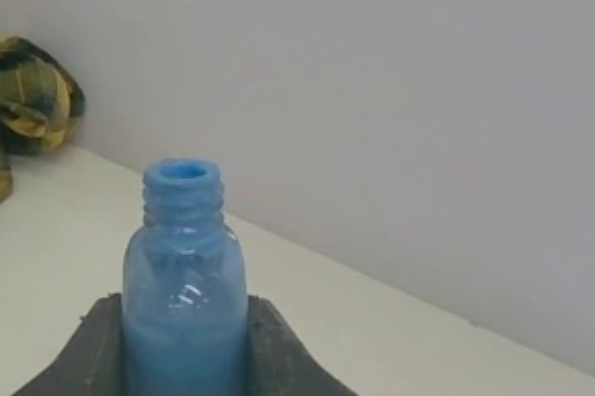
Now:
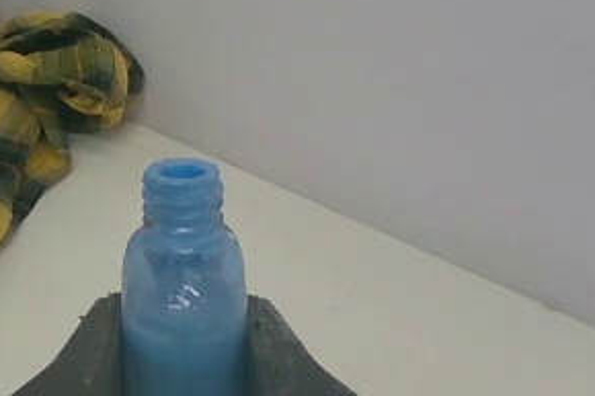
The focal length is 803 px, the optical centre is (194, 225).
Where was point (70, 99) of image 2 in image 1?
[12, 122]
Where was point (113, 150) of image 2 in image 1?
[54, 172]
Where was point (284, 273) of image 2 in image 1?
hidden
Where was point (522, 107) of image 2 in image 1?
[446, 134]
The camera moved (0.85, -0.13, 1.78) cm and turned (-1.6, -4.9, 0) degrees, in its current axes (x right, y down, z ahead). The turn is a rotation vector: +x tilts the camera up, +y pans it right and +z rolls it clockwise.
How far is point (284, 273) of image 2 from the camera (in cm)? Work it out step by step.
Same point in image 1: hidden, so can't triangulate
Depth: about 68.7 cm
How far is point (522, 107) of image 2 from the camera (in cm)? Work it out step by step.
Same point in image 1: (446, 134)
Lens distortion: small
Corrected for the turn = (446, 134) rotated by (1.6, 4.9, 0) degrees = (525, 108)
Shift in x = 525 - 522 = 3 px, too small to triangulate
Depth: about 60.2 cm
